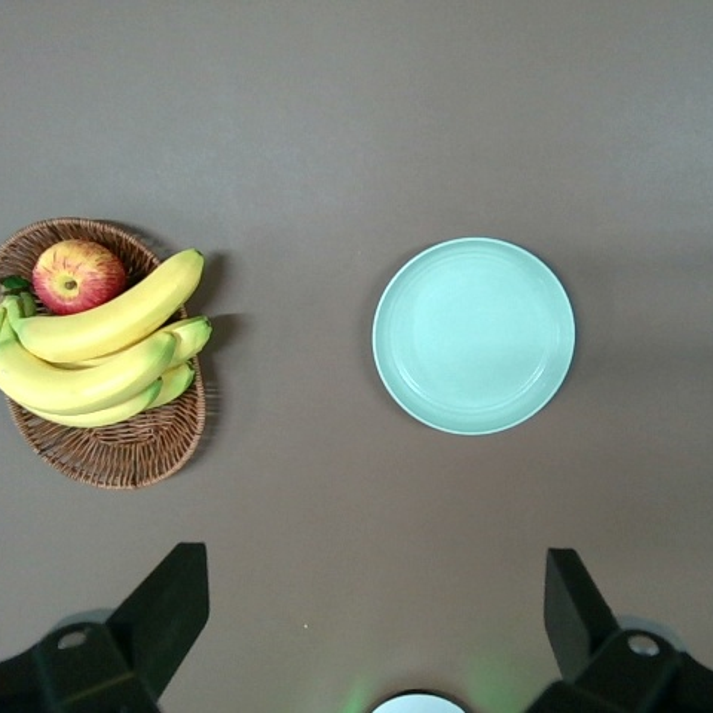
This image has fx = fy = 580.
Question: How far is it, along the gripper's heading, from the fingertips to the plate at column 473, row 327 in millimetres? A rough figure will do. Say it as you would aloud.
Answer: Four hundred thirty millimetres.

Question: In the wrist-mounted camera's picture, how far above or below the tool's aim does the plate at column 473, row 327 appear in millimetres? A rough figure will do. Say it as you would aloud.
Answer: Up by sixty-one millimetres.

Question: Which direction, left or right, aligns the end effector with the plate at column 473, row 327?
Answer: Right.

